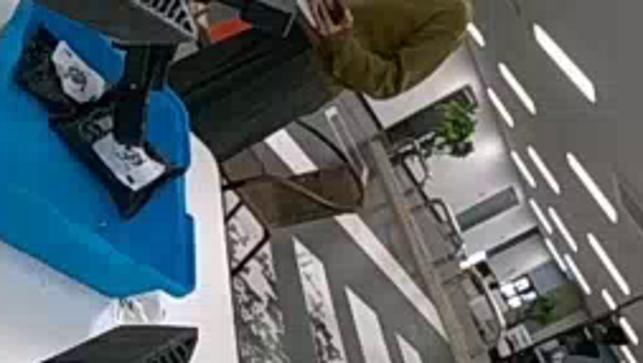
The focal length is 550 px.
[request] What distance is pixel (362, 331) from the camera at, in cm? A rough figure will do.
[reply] The camera is 387 cm from pixel (362, 331).
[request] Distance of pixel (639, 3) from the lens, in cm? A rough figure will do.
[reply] Close to 359 cm.
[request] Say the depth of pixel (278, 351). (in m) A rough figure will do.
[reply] Roughly 2.59 m from the viewpoint.
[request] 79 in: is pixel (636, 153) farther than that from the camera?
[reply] yes
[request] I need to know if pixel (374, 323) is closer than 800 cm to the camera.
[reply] yes
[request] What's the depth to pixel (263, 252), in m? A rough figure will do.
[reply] Estimated at 3.04 m.
